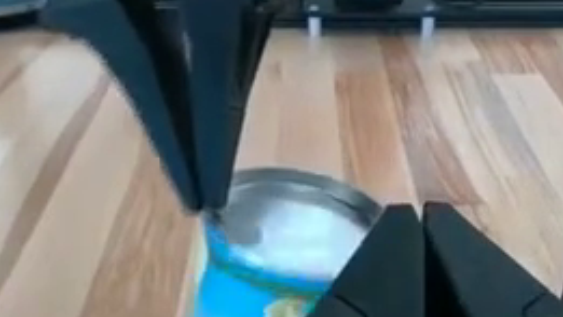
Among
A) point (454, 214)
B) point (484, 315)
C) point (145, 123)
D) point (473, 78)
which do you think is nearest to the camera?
point (484, 315)

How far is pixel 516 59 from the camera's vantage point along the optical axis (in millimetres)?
593

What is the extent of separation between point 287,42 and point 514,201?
289 millimetres

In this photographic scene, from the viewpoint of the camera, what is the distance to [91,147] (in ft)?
1.598

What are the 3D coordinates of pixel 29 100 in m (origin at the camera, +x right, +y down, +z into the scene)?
(-0.190, -0.045, 0.548)

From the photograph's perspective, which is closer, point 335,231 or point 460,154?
point 335,231

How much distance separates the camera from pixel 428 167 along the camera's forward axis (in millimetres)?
455

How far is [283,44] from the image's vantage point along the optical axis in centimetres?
63.2

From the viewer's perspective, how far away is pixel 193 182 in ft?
0.781

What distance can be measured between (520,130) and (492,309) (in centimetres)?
45.0

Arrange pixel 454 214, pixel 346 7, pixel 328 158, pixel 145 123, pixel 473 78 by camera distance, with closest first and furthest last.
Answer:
1. pixel 454 214
2. pixel 145 123
3. pixel 328 158
4. pixel 473 78
5. pixel 346 7

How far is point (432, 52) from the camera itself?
611 mm

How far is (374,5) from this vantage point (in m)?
0.668

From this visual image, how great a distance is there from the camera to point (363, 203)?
253mm

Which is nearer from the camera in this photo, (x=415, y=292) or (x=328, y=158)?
(x=415, y=292)

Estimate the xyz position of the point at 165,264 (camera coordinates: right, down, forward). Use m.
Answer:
(-0.061, 0.055, 0.382)

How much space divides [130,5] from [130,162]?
0.845 feet

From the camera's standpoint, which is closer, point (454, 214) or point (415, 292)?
point (415, 292)

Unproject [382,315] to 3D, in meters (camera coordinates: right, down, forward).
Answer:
(0.010, 0.015, 0.069)

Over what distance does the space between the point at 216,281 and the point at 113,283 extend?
14.9cm

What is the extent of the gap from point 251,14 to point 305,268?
0.270 feet

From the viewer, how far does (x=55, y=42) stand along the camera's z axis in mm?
642
